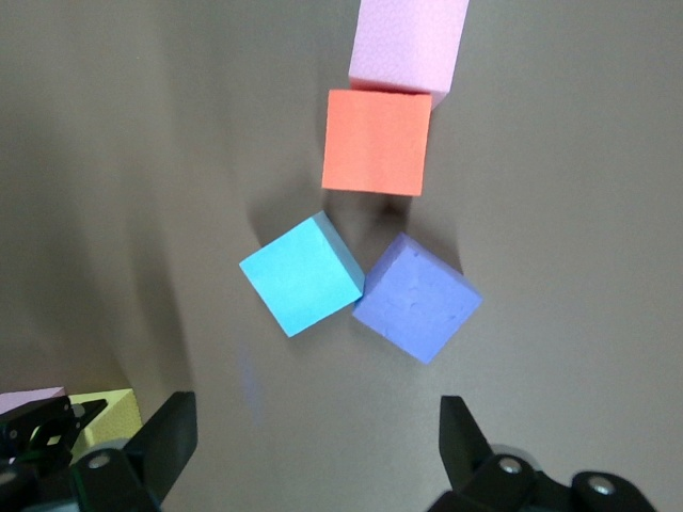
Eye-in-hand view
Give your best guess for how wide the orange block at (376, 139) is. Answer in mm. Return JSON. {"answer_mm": 62}
